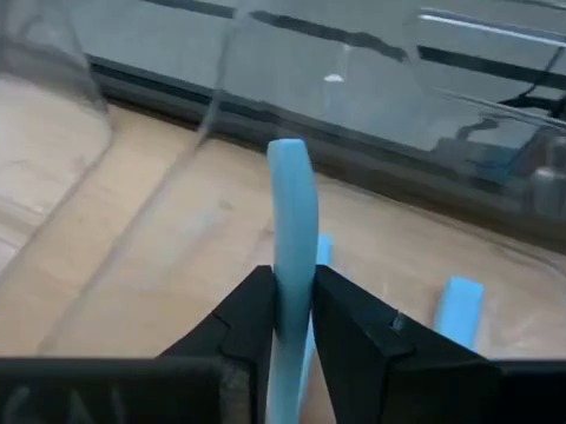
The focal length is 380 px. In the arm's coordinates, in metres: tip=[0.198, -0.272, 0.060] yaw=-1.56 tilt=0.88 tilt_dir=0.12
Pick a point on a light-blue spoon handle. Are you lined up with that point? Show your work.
Light-blue spoon handle: at (289, 224)
Going straight down, the gripper lands at: (289, 278)
Error right in the image ≈ 0.002 m
Error up in the image ≈ 0.005 m
Image right, in the arm's axes = (cos(yaw), sin(yaw)) = (cos(-1.56), sin(-1.56)) = (0.011, -1.000)
Image up, in the arm's axes = (-sin(yaw), cos(yaw)) = (1.000, 0.011)
Move = error right × image right + error up × image up = 0.002 × (0.011, -1.000) + 0.005 × (1.000, 0.011) = (0.005, -0.002) m
Target = tip + move = (0.198, -0.272) + (0.005, -0.002) = (0.203, -0.274) m
Length of the move = √(0.005² + (-0.002)²) = 0.005 m
Lined up (within 0.02 m)? 0.005 < 0.02, so yes
